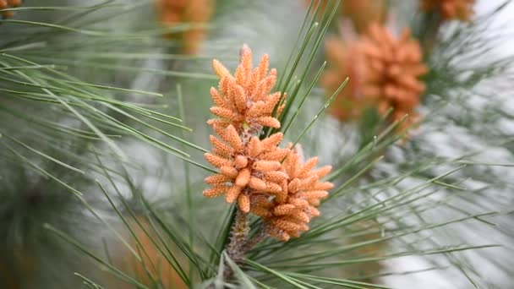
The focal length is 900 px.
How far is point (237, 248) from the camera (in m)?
0.407
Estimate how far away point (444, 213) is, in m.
0.560
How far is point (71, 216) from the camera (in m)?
0.562
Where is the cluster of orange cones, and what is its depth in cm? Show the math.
Location: (258, 157)
Edge pixels: (217, 61), (290, 237)
Apparent size = sqrt((290 - 217)**2 + (237 - 61)**2) = 191 px
Actual size ~ 8.0 cm
Depth = focal length * actual size / apparent size = 900 * 8.0 / 191 = 37.7 cm
